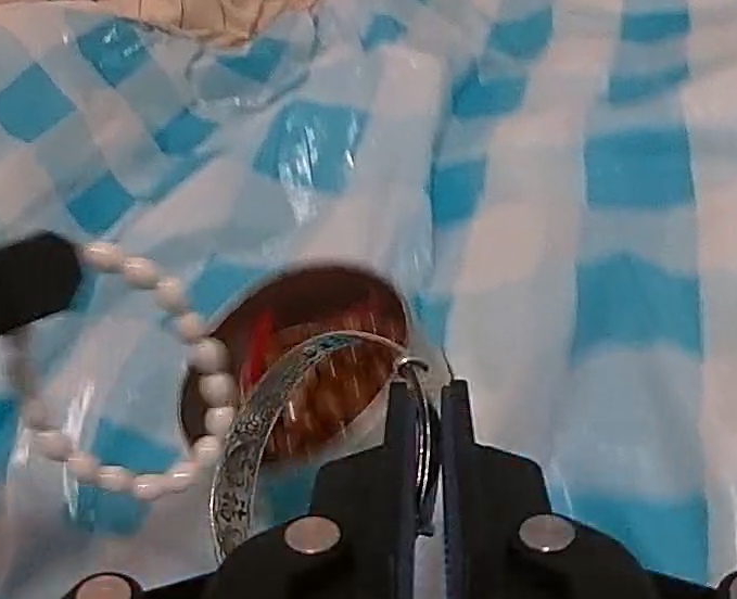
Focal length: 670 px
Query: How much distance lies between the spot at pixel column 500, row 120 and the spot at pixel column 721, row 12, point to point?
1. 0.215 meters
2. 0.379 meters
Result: 1. 0.215 meters
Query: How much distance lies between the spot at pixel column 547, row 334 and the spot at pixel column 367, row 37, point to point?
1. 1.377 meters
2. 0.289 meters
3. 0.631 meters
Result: 2. 0.289 meters
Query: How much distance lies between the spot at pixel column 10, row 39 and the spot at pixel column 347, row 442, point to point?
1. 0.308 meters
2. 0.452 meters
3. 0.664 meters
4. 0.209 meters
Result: 2. 0.452 meters
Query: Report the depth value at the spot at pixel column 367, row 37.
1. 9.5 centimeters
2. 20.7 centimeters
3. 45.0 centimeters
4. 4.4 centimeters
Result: 3. 45.0 centimeters
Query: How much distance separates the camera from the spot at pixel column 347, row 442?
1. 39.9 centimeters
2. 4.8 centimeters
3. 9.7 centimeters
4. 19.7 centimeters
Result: 4. 19.7 centimeters
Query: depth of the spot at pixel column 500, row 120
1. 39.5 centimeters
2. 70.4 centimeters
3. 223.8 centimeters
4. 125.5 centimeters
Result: 1. 39.5 centimeters
